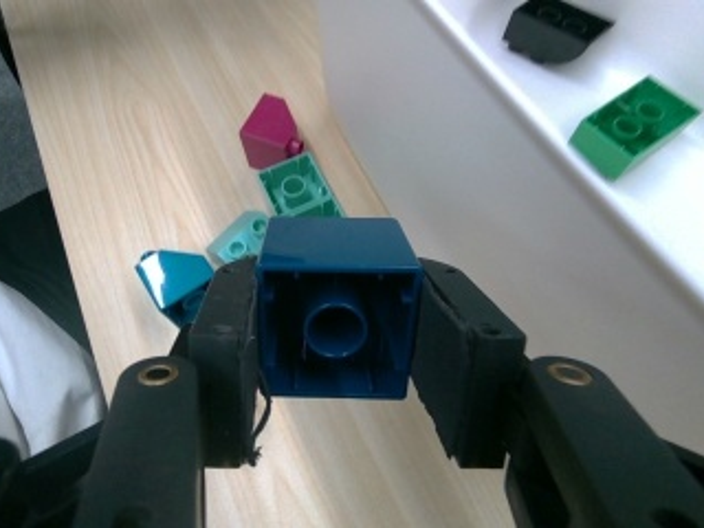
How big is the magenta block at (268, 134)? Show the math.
Real span ≈ 3.4 cm
Opposite edges: (257, 107), (279, 162)
Apparent span = √((279 − 257)² + (162 − 107)²) = 59 px
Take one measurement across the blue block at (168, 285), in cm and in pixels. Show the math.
Real span ≈ 2.9 cm
Opposite edges: (159, 309), (181, 254)
Apparent span = √((181 − 159)² + (309 − 254)²) = 59 px
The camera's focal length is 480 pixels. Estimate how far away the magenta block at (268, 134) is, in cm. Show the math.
Depth = focal length × real span / apparent span = 480 × 3.4 / 59 = 27.7 cm
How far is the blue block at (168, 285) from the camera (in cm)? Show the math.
Depth = focal length × real span / apparent span = 480 × 2.9 / 59 = 23.6 cm
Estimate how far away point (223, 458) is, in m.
0.077
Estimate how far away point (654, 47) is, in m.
0.257
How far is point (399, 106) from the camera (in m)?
0.177
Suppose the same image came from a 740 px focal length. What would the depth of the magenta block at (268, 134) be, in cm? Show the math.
Depth = focal length × real span / apparent span = 740 × 3.4 / 59 = 42.6 cm
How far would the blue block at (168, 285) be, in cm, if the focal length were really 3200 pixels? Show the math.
Depth = focal length × real span / apparent span = 3200 × 2.9 / 59 = 157.3 cm
